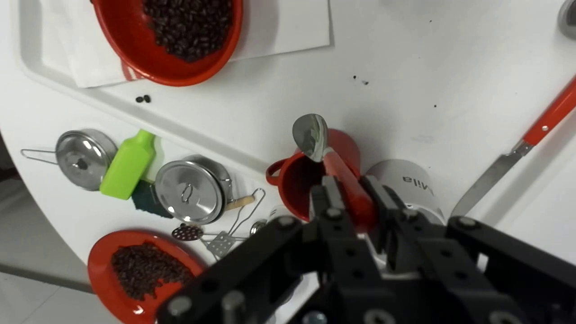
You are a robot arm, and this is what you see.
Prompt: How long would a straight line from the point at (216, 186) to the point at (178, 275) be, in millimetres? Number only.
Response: 216

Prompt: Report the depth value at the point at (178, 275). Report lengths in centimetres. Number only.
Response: 53.8

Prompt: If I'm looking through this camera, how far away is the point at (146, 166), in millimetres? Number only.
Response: 449

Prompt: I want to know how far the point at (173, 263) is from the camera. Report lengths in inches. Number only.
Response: 20.7

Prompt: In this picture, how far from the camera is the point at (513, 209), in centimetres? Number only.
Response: 37.6

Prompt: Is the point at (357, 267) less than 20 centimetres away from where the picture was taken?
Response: Yep

